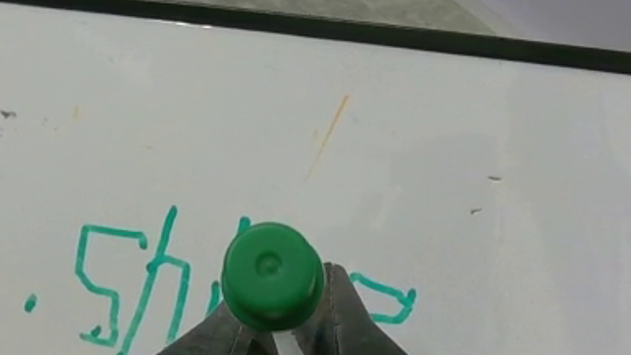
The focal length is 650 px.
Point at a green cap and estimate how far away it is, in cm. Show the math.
Pixel: (270, 272)
Endpoints: (273, 224), (273, 329)
Size in the image = 329 - 224 = 105 px
True size ≈ 1.5 cm
Depth = focal length · true size / size in the image = 650 · 1.5 / 105 = 9.3 cm
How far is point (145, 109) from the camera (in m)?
0.200
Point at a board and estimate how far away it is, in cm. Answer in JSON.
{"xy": [22, 181], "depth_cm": 20.6}
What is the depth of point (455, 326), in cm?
18.4
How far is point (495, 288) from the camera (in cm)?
18.2
